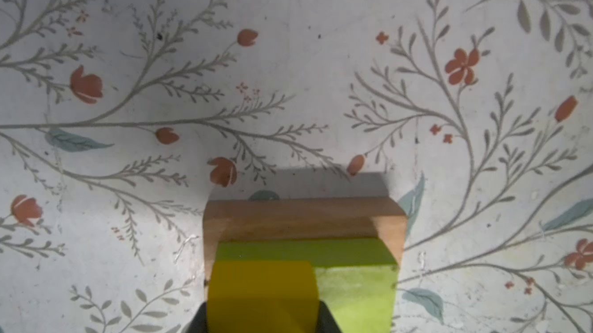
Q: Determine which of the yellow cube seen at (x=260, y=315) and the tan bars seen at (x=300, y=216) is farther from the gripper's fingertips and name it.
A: tan bars
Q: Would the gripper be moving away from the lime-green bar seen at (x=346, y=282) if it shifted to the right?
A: no
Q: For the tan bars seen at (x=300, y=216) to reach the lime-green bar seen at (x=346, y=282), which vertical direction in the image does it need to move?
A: down
